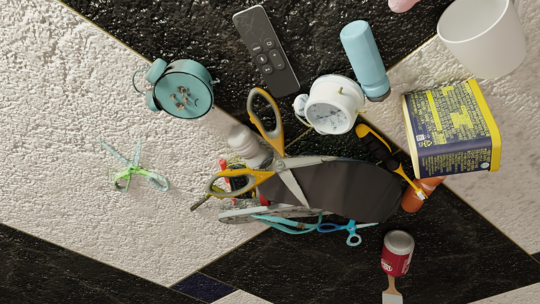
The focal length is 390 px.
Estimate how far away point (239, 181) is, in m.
0.728
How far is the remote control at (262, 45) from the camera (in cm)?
55.6
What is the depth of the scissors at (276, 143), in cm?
62.7
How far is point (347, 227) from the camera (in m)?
0.852
